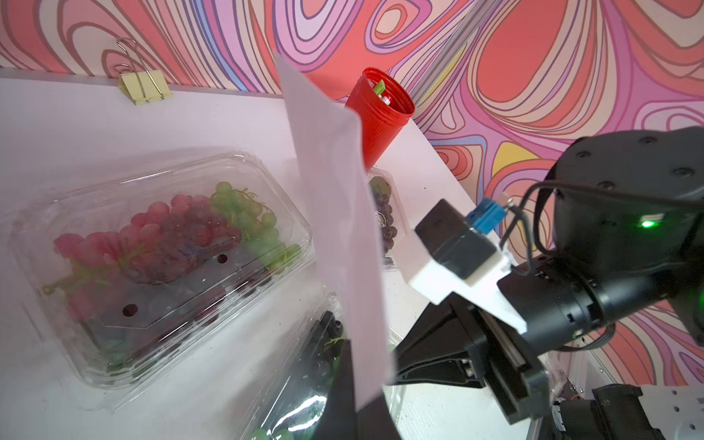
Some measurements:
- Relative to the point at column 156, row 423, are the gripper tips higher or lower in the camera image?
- higher
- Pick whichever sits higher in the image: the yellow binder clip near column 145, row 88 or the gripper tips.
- the yellow binder clip near column 145, row 88
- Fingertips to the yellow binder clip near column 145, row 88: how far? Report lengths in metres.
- 0.439m
